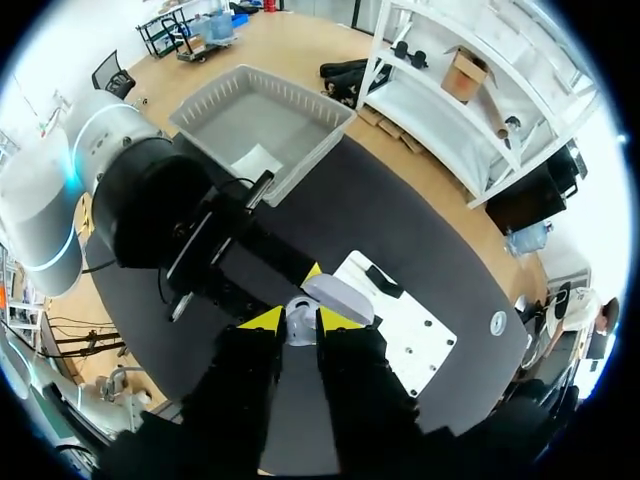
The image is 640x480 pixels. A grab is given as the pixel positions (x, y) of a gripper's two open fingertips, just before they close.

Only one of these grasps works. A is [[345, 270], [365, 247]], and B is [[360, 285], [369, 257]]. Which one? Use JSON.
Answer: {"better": "B", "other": "misses"}

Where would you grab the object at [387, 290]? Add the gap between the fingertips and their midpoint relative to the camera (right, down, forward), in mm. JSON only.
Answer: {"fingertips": [[372, 292], [387, 272]], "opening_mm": 41, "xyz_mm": [120, 82, 330]}

